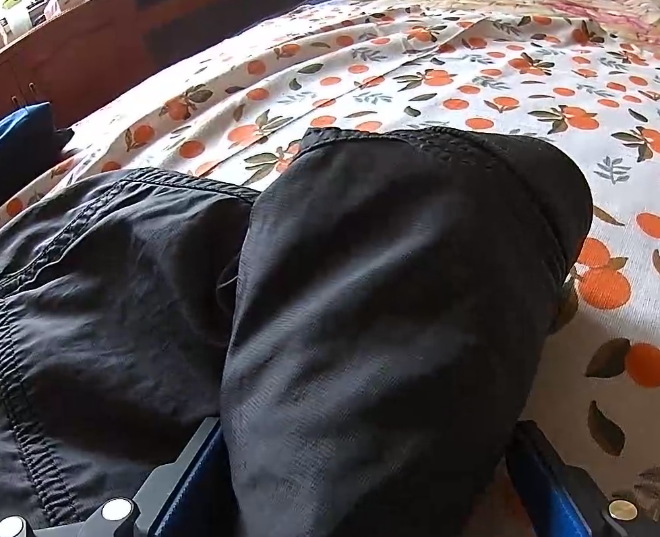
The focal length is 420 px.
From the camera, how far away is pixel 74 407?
0.116 metres

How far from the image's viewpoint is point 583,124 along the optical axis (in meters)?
0.262

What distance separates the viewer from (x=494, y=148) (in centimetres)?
10.1

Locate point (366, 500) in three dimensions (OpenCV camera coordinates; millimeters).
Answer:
(6, 44, 70)

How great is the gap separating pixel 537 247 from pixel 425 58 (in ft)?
1.302

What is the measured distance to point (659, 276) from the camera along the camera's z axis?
15.0cm

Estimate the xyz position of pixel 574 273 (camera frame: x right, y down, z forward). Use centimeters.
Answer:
(10.8, 0.0, 16.3)

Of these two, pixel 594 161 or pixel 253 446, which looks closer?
pixel 253 446

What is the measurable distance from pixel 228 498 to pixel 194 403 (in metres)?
0.035

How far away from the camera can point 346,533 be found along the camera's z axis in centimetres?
6.8

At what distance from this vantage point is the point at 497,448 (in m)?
0.085

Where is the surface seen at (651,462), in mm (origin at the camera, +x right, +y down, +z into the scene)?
(108, 63, 97)

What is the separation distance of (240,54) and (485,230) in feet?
2.161

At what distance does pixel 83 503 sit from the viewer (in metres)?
0.094

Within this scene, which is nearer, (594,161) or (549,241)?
(549,241)

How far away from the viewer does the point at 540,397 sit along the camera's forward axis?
128mm

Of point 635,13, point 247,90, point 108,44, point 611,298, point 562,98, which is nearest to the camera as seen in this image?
point 611,298

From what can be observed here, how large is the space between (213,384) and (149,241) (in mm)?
62

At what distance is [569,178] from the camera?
111 mm

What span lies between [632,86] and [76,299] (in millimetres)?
476

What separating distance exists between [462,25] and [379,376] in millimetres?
542

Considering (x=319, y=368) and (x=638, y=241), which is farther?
(x=638, y=241)

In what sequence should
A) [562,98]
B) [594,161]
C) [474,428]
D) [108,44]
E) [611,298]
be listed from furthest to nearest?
1. [108,44]
2. [562,98]
3. [594,161]
4. [611,298]
5. [474,428]
